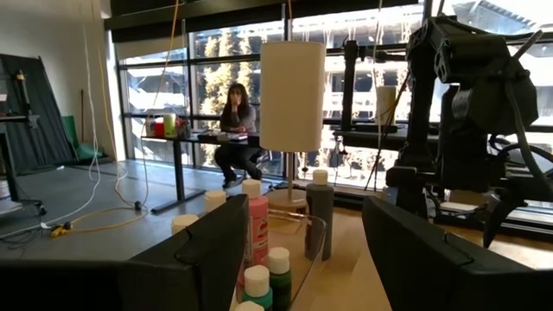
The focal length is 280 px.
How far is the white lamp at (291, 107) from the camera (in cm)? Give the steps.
Real size: about 38.4 cm
Endpoints: (289, 207), (293, 41)
Size in pixels = sqrt((293 - 289)^2 + (207 - 41)^2) = 166 px
Depth = focal length * real size / size in pixels = 280 * 38.4 / 166 = 64.8 cm
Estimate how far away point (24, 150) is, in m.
3.634
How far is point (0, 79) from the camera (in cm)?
239.8
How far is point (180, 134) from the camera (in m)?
2.471
